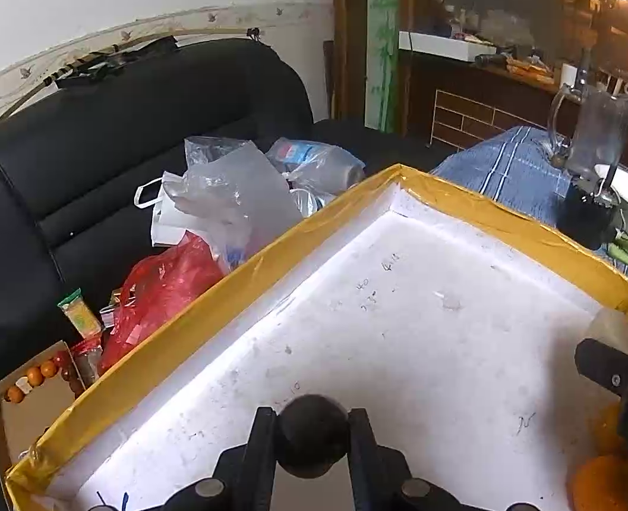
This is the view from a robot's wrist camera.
Distance between the spot at pixel (560, 404) and the spot at pixel (266, 298) please
(A) 61.2cm
(B) 32.2cm
(C) 8.9cm
(D) 17.0cm
Answer: D
closest to cam between the spot at pixel (184, 211) and the spot at pixel (186, 324)?
(A) the spot at pixel (184, 211)
(B) the spot at pixel (186, 324)
Answer: B
Give the depth of the spot at pixel (128, 366) relative to the camera.
(A) 11.9cm
(B) 22.4cm
Answer: A
Give me the depth of the spot at pixel (560, 404).
(A) 32.6cm
(B) 149.5cm
(C) 69.9cm
(D) 15.3cm
Answer: D
